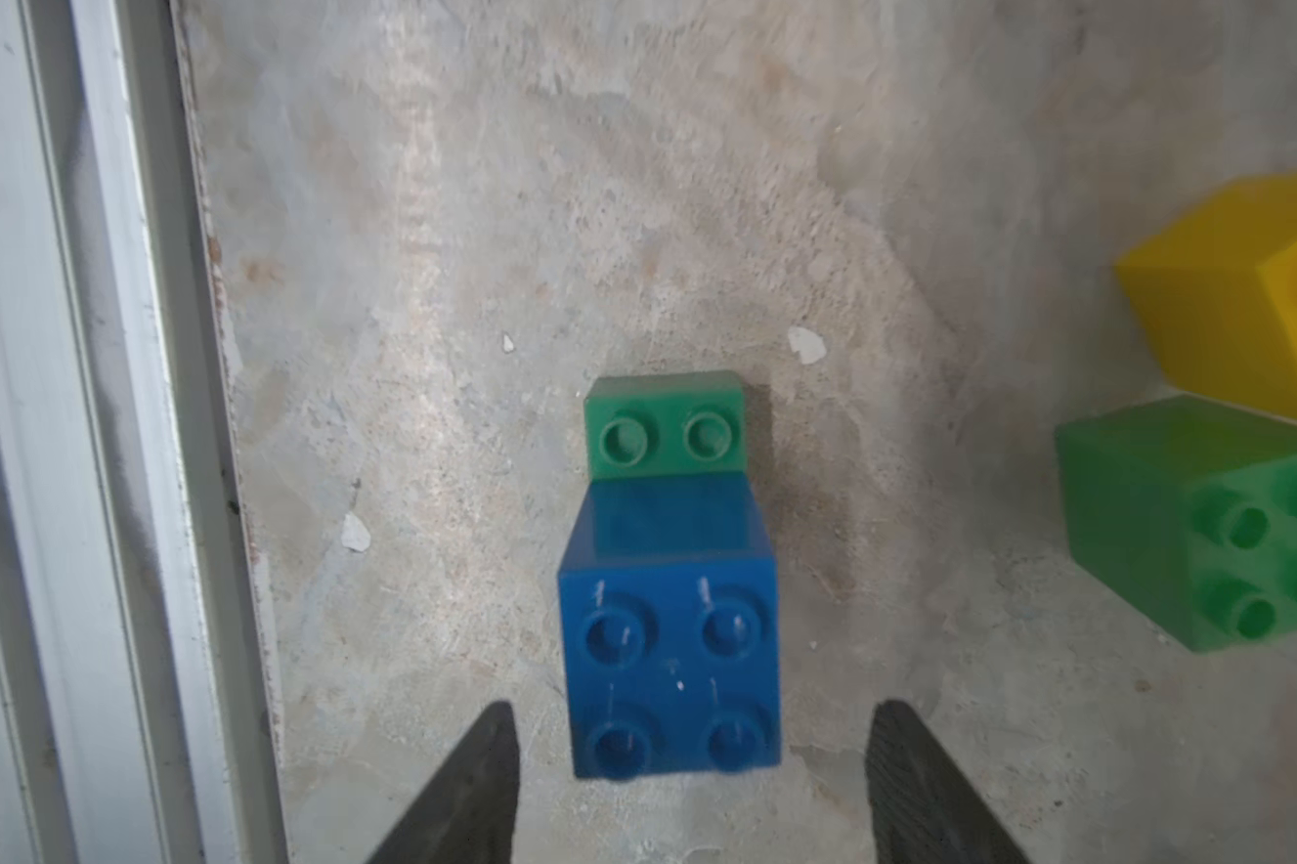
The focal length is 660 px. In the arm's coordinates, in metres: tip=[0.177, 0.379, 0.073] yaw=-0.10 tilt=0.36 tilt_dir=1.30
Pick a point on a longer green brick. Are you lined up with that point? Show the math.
Longer green brick: pixel (667, 425)
Spot straight below the gripper: (703, 721)
Offset right in the image ≈ -0.005 m
Offset up in the image ≈ 0.033 m
Image right, in the arm's axes = (cos(yaw), sin(yaw)) = (cos(-0.10), sin(-0.10)) = (0.995, -0.100)
Image up, in the arm's axes = (-sin(yaw), cos(yaw)) = (0.100, 0.995)
Move = offset right * image right + offset up * image up = -0.005 * (0.995, -0.100) + 0.033 * (0.100, 0.995) = (-0.002, 0.033) m
Target = tip + move = (0.177, 0.379) + (-0.002, 0.033) = (0.175, 0.412) m
Length of the move = sqrt((-0.002)^2 + 0.033^2) = 0.033 m
Lined up (within 0.02 m)? 0.033 >= 0.02, so no
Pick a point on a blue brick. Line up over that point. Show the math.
Blue brick: pixel (671, 650)
Spot straight below the gripper: (703, 721)
Offset right in the image ≈ -0.005 m
Offset up in the image ≈ 0.010 m
Image right, in the arm's axes = (cos(yaw), sin(yaw)) = (cos(-0.10), sin(-0.10)) = (0.995, -0.100)
Image up, in the arm's axes = (-sin(yaw), cos(yaw)) = (0.100, 0.995)
Move = offset right * image right + offset up * image up = -0.005 * (0.995, -0.100) + 0.010 * (0.100, 0.995) = (-0.004, 0.010) m
Target = tip + move = (0.177, 0.379) + (-0.004, 0.010) = (0.173, 0.389) m
Length of the move = sqrt((-0.004)^2 + 0.010^2) = 0.011 m
Already lined up (within 0.02 m)? 0.011 < 0.02, so yes
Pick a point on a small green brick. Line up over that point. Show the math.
Small green brick: pixel (1209, 518)
Spot straight below the gripper: (703, 721)
Offset right in the image ≈ 0.089 m
Offset up in the image ≈ 0.021 m
Image right, in the arm's axes = (cos(yaw), sin(yaw)) = (cos(-0.10), sin(-0.10)) = (0.995, -0.100)
Image up, in the arm's axes = (-sin(yaw), cos(yaw)) = (0.100, 0.995)
Move = offset right * image right + offset up * image up = 0.089 * (0.995, -0.100) + 0.021 * (0.100, 0.995) = (0.091, 0.012) m
Target = tip + move = (0.177, 0.379) + (0.091, 0.012) = (0.268, 0.391) m
Length of the move = sqrt(0.091^2 + 0.012^2) = 0.092 m
Already lined up (within 0.02 m)? 0.092 >= 0.02, so no
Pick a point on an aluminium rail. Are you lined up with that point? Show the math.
Aluminium rail: pixel (90, 342)
Spot straight below the gripper: (703, 721)
Offset right in the image ≈ -0.130 m
Offset up in the image ≈ 0.044 m
Image right, in the arm's axes = (cos(yaw), sin(yaw)) = (cos(-0.10), sin(-0.10)) = (0.995, -0.100)
Image up, in the arm's axes = (-sin(yaw), cos(yaw)) = (0.100, 0.995)
Move = offset right * image right + offset up * image up = -0.130 * (0.995, -0.100) + 0.044 * (0.100, 0.995) = (-0.125, 0.057) m
Target = tip + move = (0.177, 0.379) + (-0.125, 0.057) = (0.052, 0.436) m
Length of the move = sqrt((-0.125)^2 + 0.057^2) = 0.137 m
Lined up (within 0.02 m)? 0.137 >= 0.02, so no
